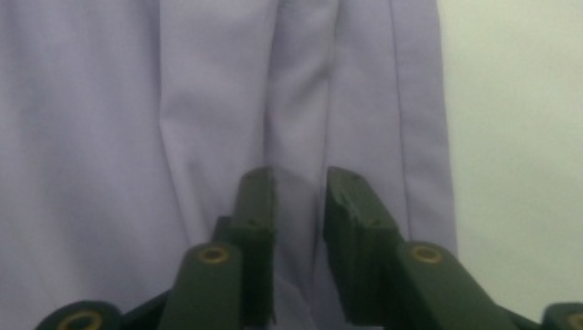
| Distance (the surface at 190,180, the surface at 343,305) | 54 mm |
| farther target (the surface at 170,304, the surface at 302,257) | the surface at 302,257 |
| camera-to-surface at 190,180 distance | 103 mm |
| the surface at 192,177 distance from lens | 104 mm |
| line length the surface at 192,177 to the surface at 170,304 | 52 mm |
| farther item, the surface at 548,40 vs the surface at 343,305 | the surface at 548,40 |
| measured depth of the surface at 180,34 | 116 mm |
